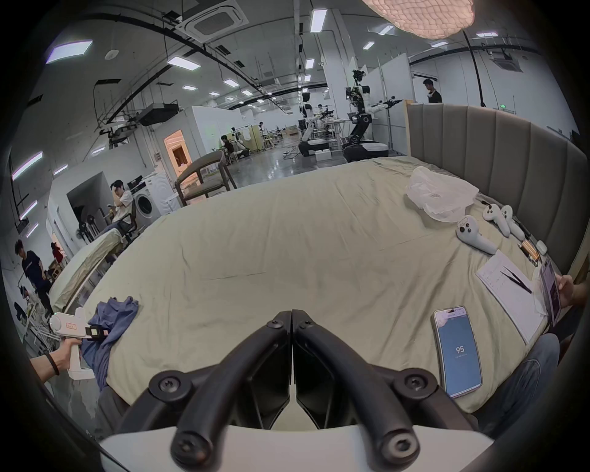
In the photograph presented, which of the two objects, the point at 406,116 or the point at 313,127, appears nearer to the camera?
the point at 406,116

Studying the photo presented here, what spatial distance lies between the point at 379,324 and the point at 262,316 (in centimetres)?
20.7

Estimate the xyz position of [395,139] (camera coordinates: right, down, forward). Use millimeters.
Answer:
(1881, -1841, 2622)

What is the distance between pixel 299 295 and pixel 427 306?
24.0cm

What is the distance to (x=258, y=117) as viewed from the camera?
633.2 centimetres

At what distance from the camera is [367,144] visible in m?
2.216

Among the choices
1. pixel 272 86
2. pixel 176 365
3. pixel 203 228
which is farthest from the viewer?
pixel 272 86

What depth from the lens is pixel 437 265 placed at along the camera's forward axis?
285mm

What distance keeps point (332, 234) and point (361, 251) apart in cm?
9.7

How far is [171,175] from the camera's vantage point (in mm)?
6338

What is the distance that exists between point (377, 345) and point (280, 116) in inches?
315.23

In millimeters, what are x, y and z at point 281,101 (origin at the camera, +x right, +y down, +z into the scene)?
(-614, -5741, 6010)

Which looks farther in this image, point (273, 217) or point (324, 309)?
point (273, 217)

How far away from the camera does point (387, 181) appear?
0.650 metres

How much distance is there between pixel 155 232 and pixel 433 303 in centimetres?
129.0

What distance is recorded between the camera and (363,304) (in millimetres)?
274

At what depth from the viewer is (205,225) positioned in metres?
0.695

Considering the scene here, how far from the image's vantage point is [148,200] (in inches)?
86.99

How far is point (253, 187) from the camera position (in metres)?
0.999

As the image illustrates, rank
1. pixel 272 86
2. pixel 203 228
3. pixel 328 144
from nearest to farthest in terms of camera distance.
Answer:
pixel 203 228 < pixel 328 144 < pixel 272 86

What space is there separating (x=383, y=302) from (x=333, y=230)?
0.246 m

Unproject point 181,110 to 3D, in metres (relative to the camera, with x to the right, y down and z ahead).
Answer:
(-4.843, -5.344, 5.092)

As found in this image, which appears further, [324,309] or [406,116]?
[406,116]
